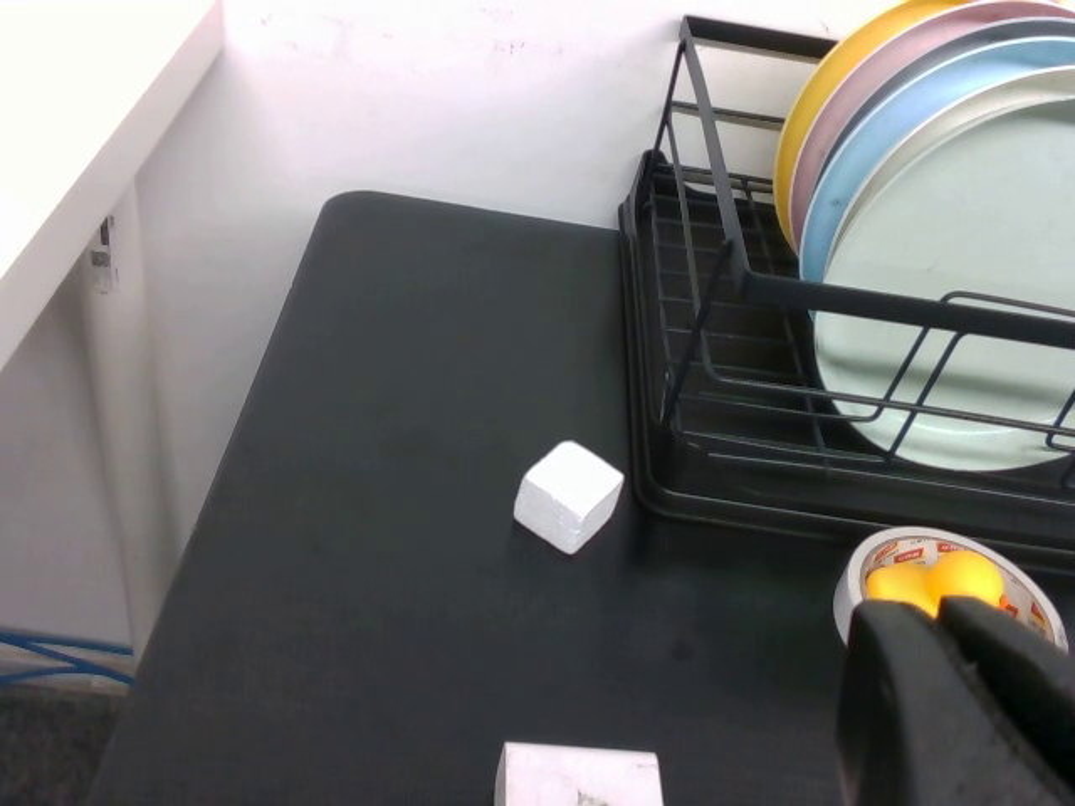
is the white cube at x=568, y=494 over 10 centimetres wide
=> No.
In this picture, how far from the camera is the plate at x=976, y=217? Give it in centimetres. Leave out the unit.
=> 50.0
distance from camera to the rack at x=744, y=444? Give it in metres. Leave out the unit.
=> 0.488
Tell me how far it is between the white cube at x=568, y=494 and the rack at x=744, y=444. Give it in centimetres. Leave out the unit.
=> 9.6
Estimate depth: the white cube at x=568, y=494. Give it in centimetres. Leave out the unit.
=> 45.2
